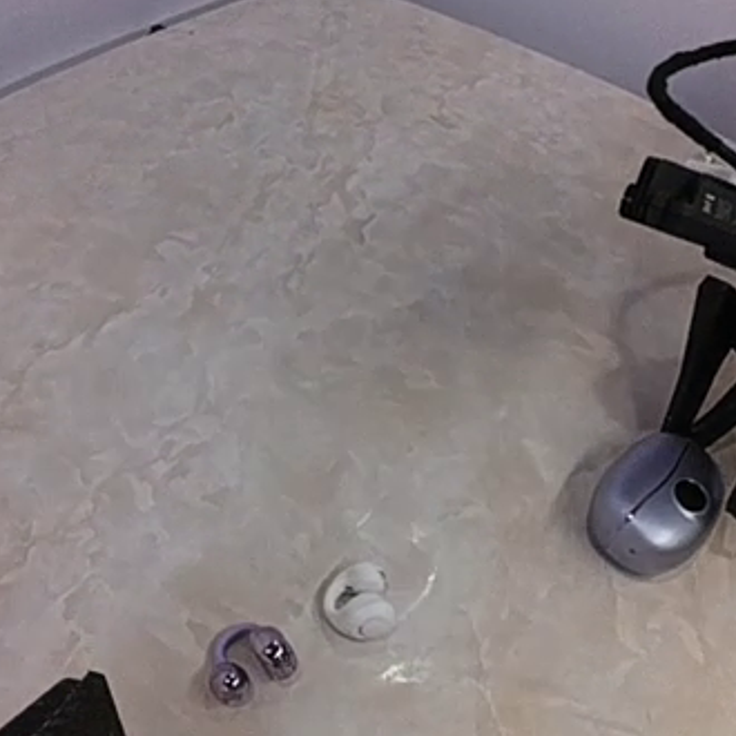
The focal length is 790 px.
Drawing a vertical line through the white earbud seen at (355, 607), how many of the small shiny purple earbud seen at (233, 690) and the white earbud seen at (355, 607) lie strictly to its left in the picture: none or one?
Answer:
One.
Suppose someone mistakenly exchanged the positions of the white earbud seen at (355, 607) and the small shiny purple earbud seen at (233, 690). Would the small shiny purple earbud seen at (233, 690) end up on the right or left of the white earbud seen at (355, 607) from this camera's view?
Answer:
Right.
